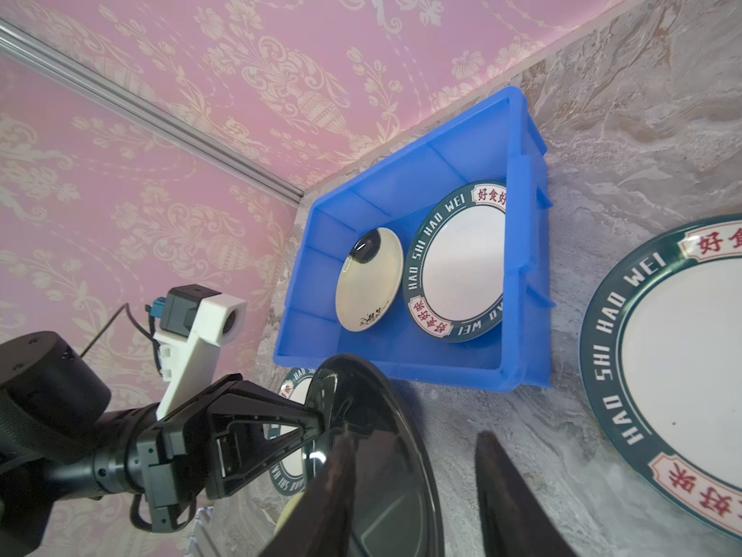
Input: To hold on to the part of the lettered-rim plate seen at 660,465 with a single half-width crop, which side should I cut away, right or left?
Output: left
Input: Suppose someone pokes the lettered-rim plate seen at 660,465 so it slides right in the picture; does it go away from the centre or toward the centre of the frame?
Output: away from the centre
